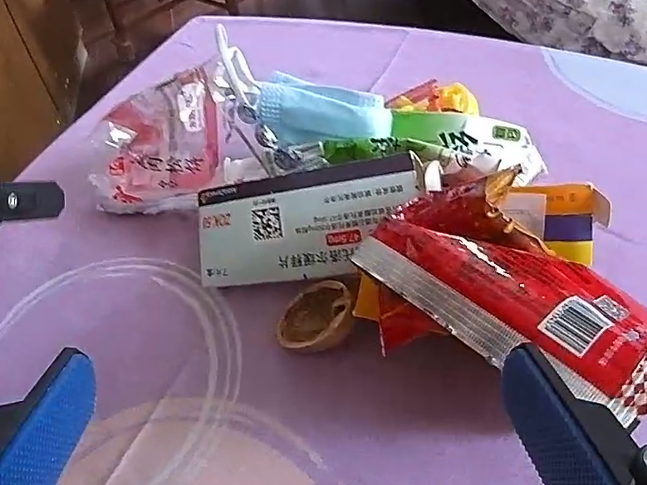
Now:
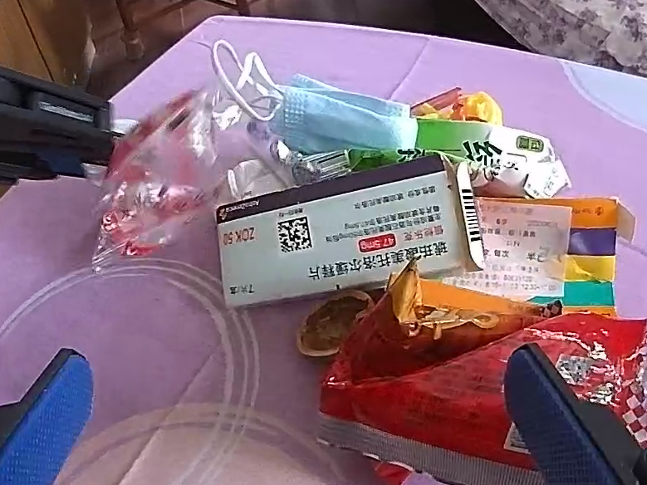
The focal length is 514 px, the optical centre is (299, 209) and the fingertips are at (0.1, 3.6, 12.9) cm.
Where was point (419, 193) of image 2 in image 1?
[386, 191]
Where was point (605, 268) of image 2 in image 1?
[582, 254]
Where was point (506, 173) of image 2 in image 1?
[479, 159]
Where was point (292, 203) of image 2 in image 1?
[266, 193]
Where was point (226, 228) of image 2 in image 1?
[205, 213]
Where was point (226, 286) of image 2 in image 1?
[204, 271]
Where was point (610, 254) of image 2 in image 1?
[587, 240]
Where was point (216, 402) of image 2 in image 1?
[200, 396]
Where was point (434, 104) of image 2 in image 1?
[410, 96]
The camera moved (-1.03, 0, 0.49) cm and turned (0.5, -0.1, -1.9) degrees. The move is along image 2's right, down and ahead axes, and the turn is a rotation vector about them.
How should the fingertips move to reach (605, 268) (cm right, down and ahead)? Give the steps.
In image 1: (582, 254)
Lens distortion: too large to triangulate
Estimated depth ≈ 19.0 cm
Right of the camera ≈ 13.1 cm
Down from the camera ≈ 2.5 cm
From the fingertips = (right, down, depth) − fingertips = (13.1, 2.5, 19.0) − (0.1, 3.6, 12.9) = (13.0, -1.1, 6.1) cm
Would closing now pinch that exact spot? no
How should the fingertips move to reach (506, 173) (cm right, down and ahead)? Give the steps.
In image 1: (479, 159)
Lens distortion: too large to triangulate
Estimated depth ≈ 20.1 cm
Right of the camera ≈ 8.6 cm
Down from the camera ≈ -1.5 cm
From the fingertips = (right, down, depth) − fingertips = (8.6, -1.5, 20.1) − (0.1, 3.6, 12.9) = (8.5, -5.1, 7.2) cm
Would closing now pinch that exact spot? no
